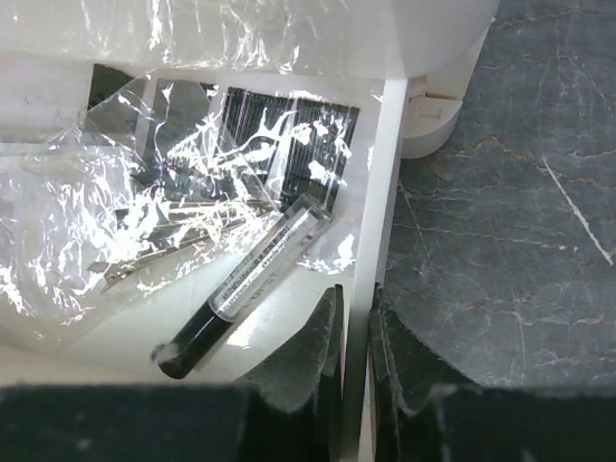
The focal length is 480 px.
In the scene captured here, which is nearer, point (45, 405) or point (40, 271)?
point (45, 405)

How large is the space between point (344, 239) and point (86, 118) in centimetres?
12.9

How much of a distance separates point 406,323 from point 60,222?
180mm

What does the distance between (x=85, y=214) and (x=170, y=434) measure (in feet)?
0.697

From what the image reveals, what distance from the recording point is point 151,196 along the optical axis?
21.6 cm

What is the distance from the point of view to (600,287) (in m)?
0.245

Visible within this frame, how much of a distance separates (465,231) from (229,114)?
0.140 m

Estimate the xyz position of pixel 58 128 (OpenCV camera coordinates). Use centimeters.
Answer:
(-11.1, -4.6, 23.0)

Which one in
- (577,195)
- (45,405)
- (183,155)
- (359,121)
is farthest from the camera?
(577,195)

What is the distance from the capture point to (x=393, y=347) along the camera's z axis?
93 mm

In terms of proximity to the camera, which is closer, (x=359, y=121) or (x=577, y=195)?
(x=359, y=121)

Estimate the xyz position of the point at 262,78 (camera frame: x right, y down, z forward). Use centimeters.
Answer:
(-1.8, -6.3, 20.4)

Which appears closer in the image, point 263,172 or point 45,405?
point 45,405

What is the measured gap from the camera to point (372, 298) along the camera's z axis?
0.129 m

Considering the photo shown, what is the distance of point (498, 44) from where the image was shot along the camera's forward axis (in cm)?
25.3

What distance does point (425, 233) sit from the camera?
26.6cm

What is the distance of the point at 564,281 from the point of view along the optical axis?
0.819 feet

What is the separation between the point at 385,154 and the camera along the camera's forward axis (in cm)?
13.6

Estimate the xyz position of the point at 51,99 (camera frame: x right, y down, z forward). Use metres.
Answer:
(-0.114, -0.059, 0.232)

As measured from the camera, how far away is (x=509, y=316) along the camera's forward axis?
0.843 ft

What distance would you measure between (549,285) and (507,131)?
8.8 cm

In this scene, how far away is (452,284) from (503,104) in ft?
0.336

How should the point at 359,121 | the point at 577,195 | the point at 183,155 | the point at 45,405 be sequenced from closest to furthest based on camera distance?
the point at 45,405
the point at 359,121
the point at 183,155
the point at 577,195
